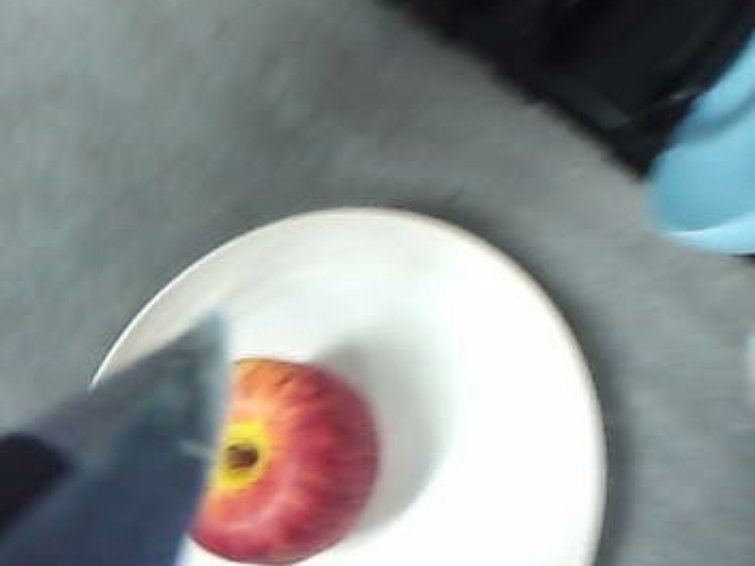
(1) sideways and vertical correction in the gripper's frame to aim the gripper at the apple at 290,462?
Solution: 2.6 inches left / 5.3 inches down
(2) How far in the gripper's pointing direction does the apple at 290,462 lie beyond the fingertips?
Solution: ~5.6 inches
